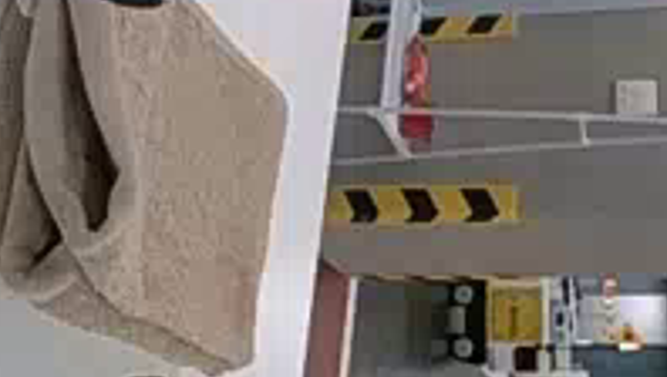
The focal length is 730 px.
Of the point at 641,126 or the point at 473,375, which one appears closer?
the point at 641,126

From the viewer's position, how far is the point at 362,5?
2617mm

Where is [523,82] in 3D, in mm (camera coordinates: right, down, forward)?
(611, -341, 2281)

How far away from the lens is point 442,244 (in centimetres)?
249.6

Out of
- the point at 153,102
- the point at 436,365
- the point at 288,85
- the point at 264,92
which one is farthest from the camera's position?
the point at 436,365

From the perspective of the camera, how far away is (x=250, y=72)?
0.431 meters

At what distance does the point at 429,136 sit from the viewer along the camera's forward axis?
222.3 cm

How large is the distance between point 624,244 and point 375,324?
172.1cm

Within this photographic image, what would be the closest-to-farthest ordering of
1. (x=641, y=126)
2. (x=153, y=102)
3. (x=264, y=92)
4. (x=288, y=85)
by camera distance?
(x=153, y=102) < (x=264, y=92) < (x=288, y=85) < (x=641, y=126)

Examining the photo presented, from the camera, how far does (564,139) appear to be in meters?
2.164

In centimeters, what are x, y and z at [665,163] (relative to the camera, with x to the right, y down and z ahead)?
(97.2, -7.5, 202.3)

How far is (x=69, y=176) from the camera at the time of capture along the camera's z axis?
0.943ft

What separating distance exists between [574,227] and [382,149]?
650mm

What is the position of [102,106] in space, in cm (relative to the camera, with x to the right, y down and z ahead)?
(-7.9, -2.9, 27.4)

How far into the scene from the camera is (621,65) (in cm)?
219.0

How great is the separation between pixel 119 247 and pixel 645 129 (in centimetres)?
207.4

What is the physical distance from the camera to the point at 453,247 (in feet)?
8.243

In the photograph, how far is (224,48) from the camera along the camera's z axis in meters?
0.405

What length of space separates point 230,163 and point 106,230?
5.36 inches

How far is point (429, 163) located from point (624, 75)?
0.670m

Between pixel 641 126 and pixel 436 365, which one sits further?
pixel 436 365

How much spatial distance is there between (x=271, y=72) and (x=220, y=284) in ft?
0.655

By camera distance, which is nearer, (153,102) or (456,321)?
(153,102)
